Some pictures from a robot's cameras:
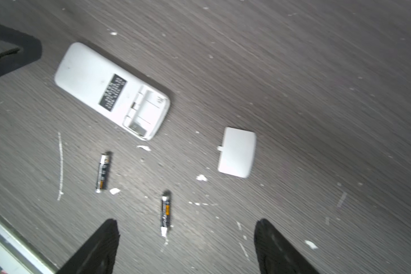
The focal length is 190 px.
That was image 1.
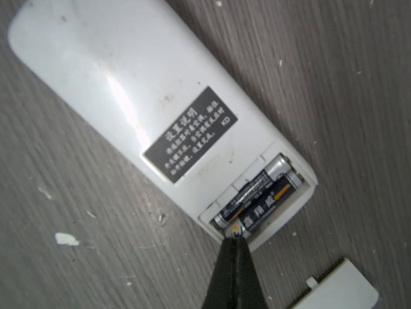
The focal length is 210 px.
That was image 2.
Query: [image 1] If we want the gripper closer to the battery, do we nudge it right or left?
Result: left
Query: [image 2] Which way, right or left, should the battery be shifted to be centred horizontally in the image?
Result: left
